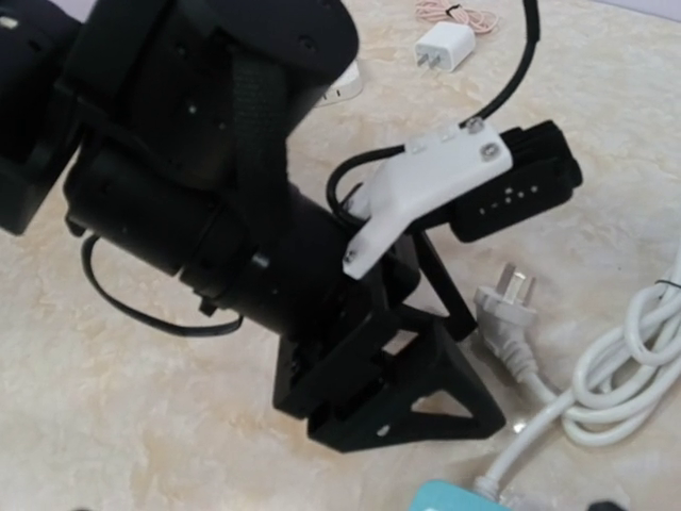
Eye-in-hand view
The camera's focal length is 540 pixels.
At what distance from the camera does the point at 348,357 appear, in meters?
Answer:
That's 0.190 meters.
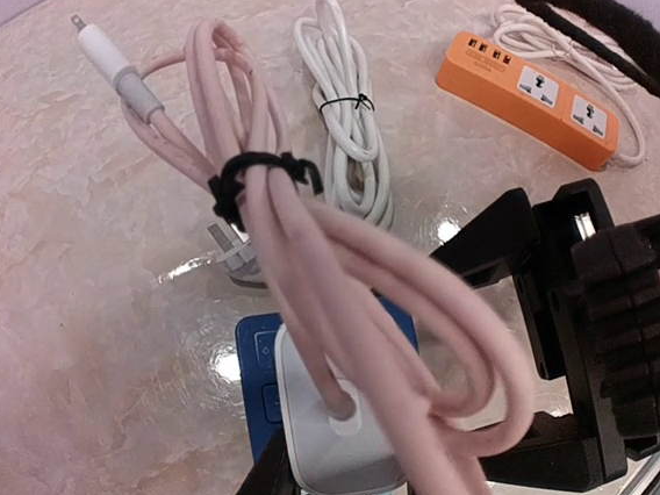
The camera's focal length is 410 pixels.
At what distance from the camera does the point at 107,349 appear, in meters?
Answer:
That's 0.219 meters.
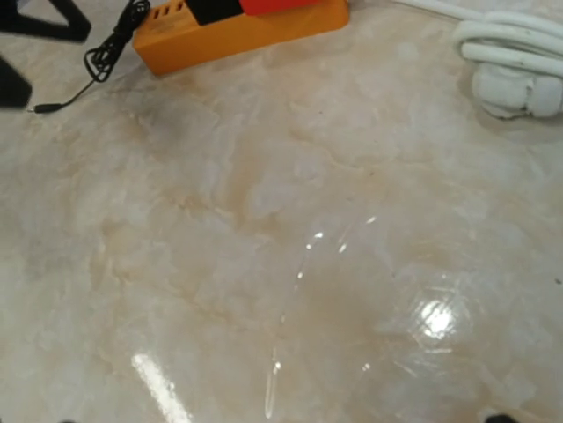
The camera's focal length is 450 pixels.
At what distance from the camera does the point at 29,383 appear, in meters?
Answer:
That's 0.241 meters.
